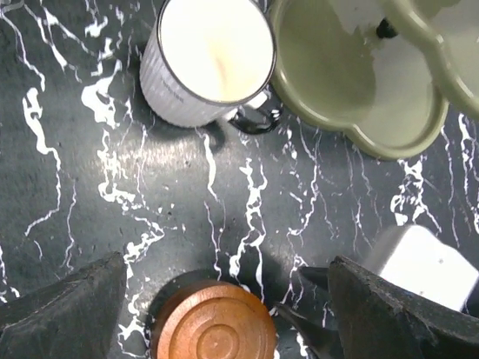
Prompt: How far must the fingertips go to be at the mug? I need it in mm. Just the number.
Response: 165

